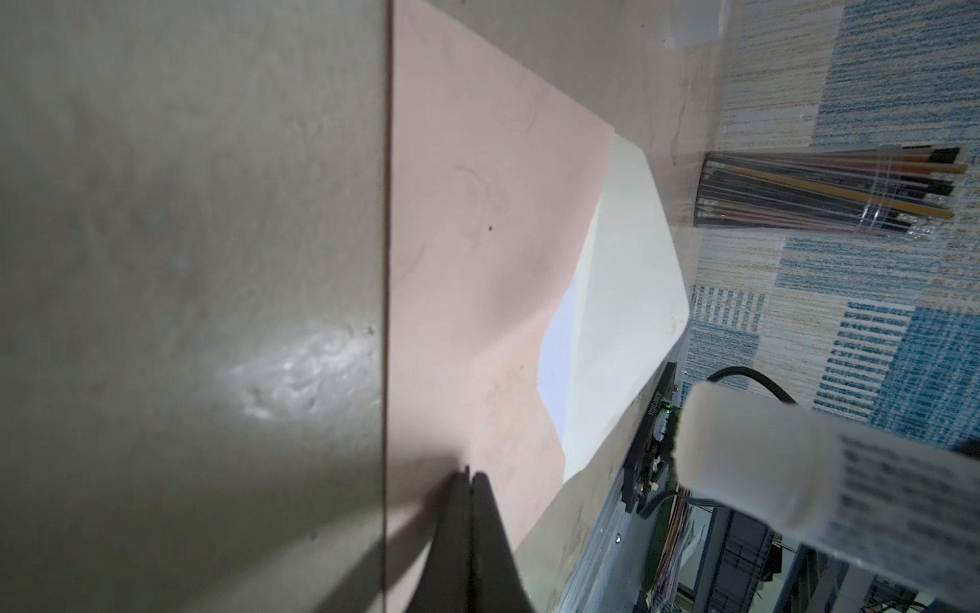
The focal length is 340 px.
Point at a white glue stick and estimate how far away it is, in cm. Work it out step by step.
Pixel: (876, 496)
Edges: (816, 547), (862, 425)
Apparent size = √((862 - 816)² + (547 - 425)²) = 130 px
Actual size ≈ 2.3 cm
Distance from the camera = focal length · actual size / apparent size = 340 · 2.3 / 130 = 6.0 cm
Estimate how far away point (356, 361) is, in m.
0.066
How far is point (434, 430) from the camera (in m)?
0.086
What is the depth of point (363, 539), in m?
0.075
